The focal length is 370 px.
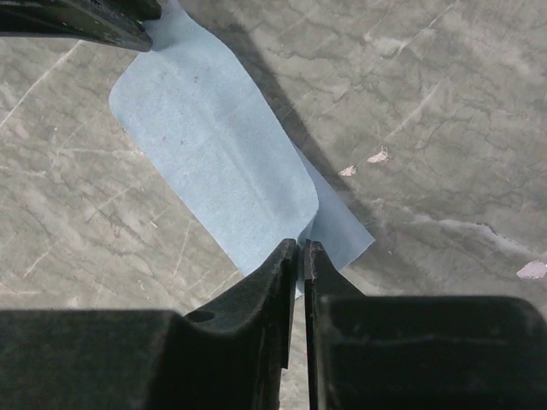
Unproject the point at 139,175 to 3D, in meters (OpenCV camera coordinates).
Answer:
(-0.070, -0.016, 0.204)

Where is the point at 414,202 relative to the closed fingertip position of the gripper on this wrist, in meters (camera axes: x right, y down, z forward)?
(0.049, -0.019, 0.003)

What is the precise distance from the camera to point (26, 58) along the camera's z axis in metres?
0.216

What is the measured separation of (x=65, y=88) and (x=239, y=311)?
188mm

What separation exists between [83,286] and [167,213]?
8.4 centimetres

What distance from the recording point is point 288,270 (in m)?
0.120

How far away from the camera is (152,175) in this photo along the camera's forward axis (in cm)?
20.1

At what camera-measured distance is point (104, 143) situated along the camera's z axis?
0.685 feet

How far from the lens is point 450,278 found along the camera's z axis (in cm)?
15.3

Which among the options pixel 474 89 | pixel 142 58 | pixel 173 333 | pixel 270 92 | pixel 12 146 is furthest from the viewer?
pixel 12 146

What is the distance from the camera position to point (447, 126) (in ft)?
0.462

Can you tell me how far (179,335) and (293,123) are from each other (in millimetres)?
137

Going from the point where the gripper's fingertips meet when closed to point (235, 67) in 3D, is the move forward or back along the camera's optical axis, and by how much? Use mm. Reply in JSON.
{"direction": "forward", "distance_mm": 19}

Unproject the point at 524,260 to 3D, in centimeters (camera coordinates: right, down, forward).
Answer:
(10.2, 2.3, 14.0)

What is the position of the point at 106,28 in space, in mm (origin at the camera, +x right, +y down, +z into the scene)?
(-63, -68, 149)

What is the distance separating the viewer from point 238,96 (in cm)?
17.0

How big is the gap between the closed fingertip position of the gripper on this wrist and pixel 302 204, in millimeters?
26

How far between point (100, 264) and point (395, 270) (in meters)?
0.170

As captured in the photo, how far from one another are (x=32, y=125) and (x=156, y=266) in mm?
108

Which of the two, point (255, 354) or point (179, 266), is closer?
point (255, 354)

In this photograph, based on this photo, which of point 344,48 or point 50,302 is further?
point 50,302

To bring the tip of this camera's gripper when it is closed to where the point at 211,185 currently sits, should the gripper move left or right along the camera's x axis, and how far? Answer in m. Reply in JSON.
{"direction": "left", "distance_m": 0.041}

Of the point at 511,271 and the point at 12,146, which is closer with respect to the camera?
the point at 511,271

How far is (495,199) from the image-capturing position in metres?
0.140

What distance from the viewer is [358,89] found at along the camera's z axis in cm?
15.1

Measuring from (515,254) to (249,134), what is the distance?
0.126 meters

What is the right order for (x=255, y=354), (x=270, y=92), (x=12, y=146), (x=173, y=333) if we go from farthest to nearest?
(x=12, y=146), (x=270, y=92), (x=255, y=354), (x=173, y=333)
